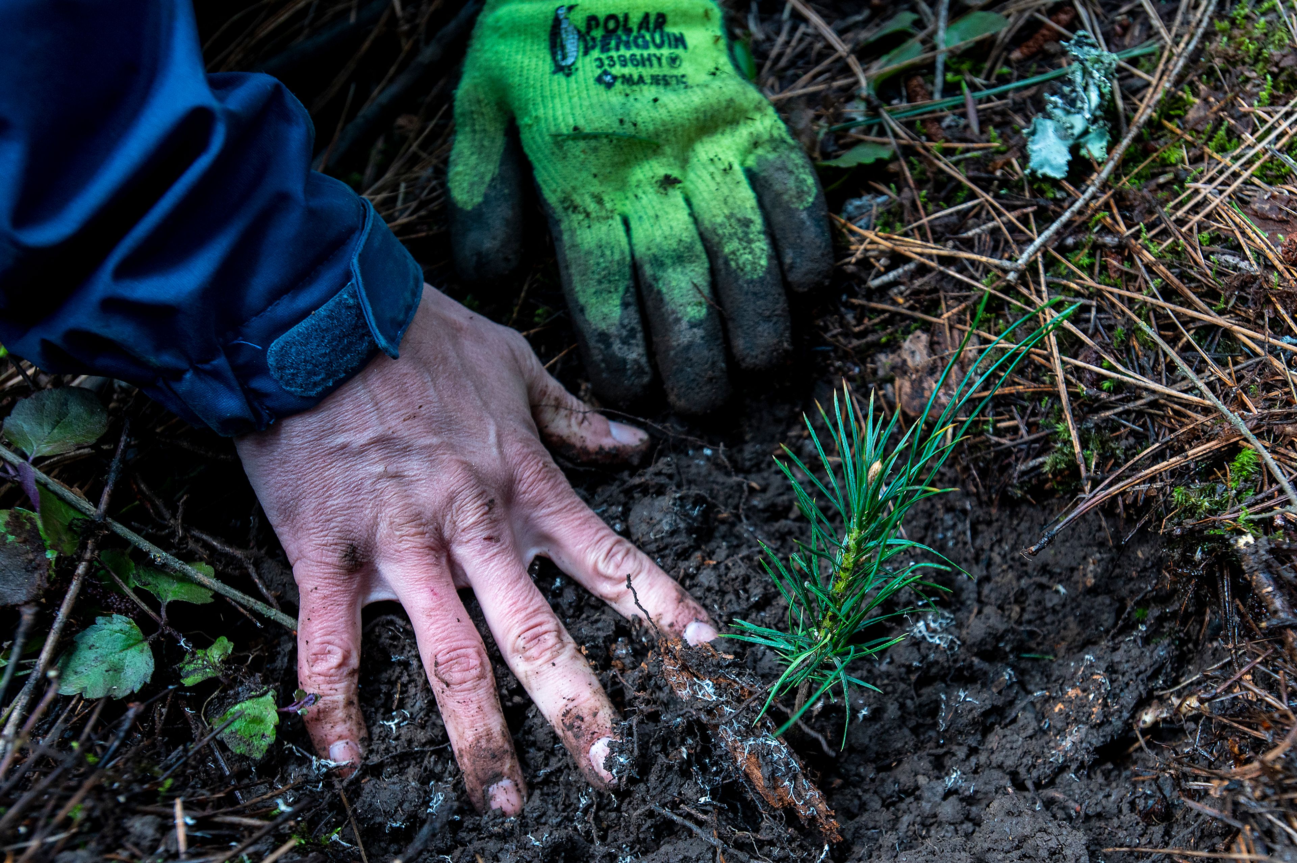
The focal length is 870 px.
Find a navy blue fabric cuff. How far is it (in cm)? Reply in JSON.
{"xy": [306, 340], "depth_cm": 33.8}
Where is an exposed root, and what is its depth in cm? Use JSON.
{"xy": [741, 732], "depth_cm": 30.4}
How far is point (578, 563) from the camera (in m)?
0.371
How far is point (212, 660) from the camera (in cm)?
32.5
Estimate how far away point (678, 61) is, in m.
0.449
